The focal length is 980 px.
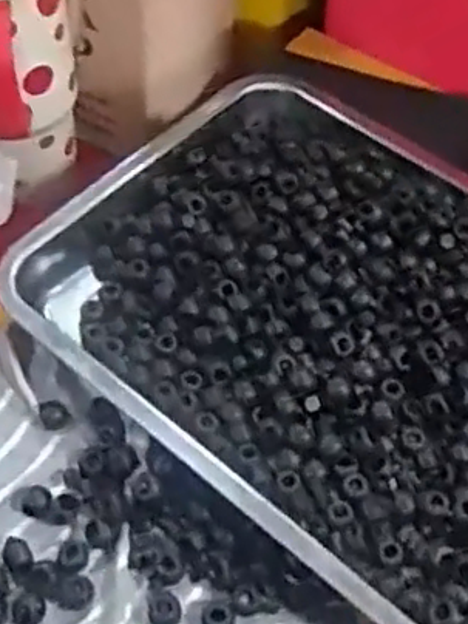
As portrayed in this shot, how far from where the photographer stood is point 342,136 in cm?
63.0

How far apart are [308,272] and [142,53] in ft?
0.764

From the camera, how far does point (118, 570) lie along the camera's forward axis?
48.3 centimetres

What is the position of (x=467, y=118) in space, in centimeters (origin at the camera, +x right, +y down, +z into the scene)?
(16.0, -13.4, 67.1)

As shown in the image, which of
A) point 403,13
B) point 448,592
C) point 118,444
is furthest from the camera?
point 403,13

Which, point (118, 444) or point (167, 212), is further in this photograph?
point (167, 212)

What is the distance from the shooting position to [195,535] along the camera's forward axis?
481 millimetres

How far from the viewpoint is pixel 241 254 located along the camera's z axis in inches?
22.19

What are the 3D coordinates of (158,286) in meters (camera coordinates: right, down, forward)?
(-0.043, -0.015, 0.553)

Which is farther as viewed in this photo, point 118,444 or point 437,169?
point 437,169

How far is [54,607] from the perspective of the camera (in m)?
0.471

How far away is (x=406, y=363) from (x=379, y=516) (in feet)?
0.281

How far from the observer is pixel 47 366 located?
0.549 metres

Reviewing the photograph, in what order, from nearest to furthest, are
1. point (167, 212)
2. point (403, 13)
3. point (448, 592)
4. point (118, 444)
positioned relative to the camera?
point (448, 592) < point (118, 444) < point (167, 212) < point (403, 13)

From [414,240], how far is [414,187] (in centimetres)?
4.2

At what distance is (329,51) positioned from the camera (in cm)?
72.0

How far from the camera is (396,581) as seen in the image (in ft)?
1.548

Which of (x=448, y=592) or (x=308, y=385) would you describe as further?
(x=308, y=385)

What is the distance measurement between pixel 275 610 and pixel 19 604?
0.119m

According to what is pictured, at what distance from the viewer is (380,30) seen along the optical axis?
721 millimetres

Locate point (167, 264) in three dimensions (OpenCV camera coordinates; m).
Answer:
(-0.038, -0.028, 0.561)

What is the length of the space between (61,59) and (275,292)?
0.225 meters

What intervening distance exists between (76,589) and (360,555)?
0.136 metres
